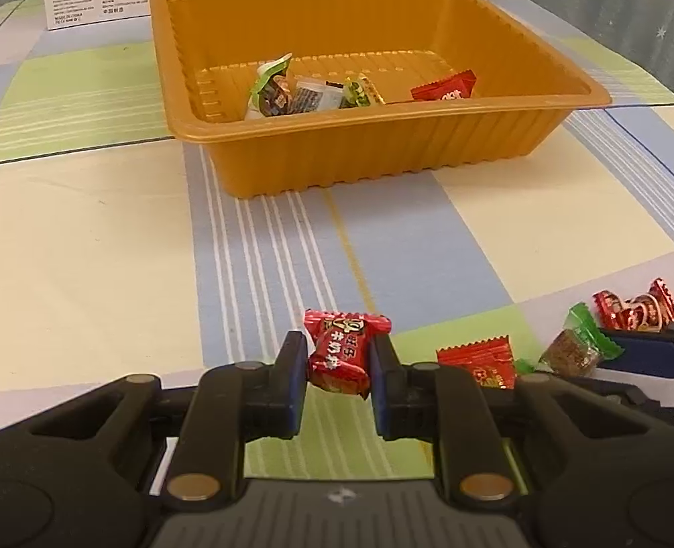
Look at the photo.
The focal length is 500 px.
### Estimate depth: the green-wrapped brown candy located at x=578, y=350. Measure in inches. Number only.
7.4

### What's the distance from my viewpoint to the red-and-white candy located at x=638, y=307? Measure in inches. Number only.
8.6

### How far off is the red candy located at x=344, y=350 from whoever took this picture? Measure in inches. Number only.
5.8

